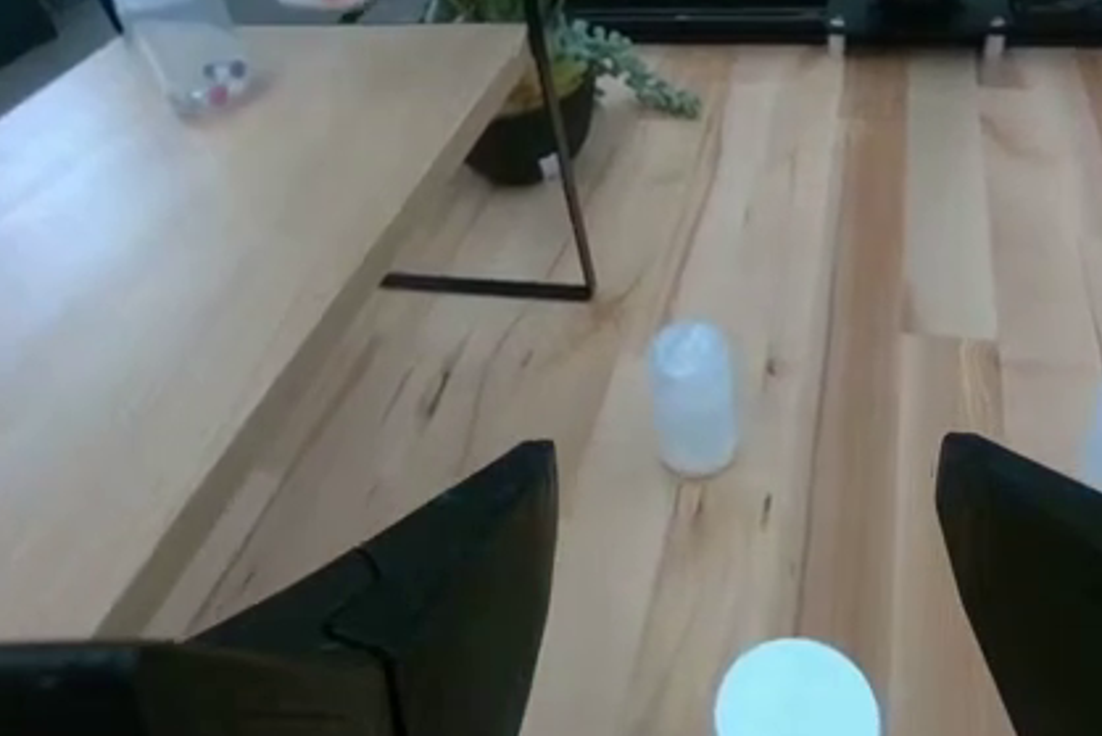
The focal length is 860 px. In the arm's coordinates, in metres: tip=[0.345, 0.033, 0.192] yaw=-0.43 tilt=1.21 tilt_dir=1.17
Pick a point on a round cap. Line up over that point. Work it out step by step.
Round cap: at (797, 718)
Spot straight below the gripper: below the picture
Offset right in the picture ~ 0.011 m
Offset up in the picture ~ 0.022 m
Picture right, in the arm's axes = (cos(yaw), sin(yaw)) = (cos(-0.43), sin(-0.43)) = (0.909, -0.417)
Picture up, in the arm's axes = (-sin(yaw), cos(yaw)) = (0.417, 0.909)
Move = offset right * picture right + offset up * picture up = 0.011 * (0.909, -0.417) + 0.022 * (0.417, 0.909) = (0.019, 0.015) m
New position = tip + move = (0.345, 0.033) + (0.019, 0.015) = (0.364, 0.048) m
Distance to move = sqrt(0.019**2 + 0.015**2) = 0.024 m
Already lined up (within 0.02 m)? 0.024 >= 0.02, so no
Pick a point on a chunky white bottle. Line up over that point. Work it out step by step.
Chunky white bottle: at (692, 368)
Spot straight below the gripper: below the picture
Offset right in the picture ~ -0.012 m
Offset up in the picture ~ 0.164 m
Picture right, in the arm's axes = (cos(yaw), sin(yaw)) = (cos(-0.43), sin(-0.43)) = (0.909, -0.417)
Picture up, in the arm's axes = (-sin(yaw), cos(yaw)) = (0.417, 0.909)
Move = offset right * picture right + offset up * picture up = -0.012 * (0.909, -0.417) + 0.164 * (0.417, 0.909) = (0.057, 0.154) m
New position = tip + move = (0.345, 0.033) + (0.057, 0.154) = (0.402, 0.187) m
Distance to move = sqrt(0.057**2 + 0.154**2) = 0.164 m
Already lined up (within 0.02 m)? 0.164 >= 0.02, so no
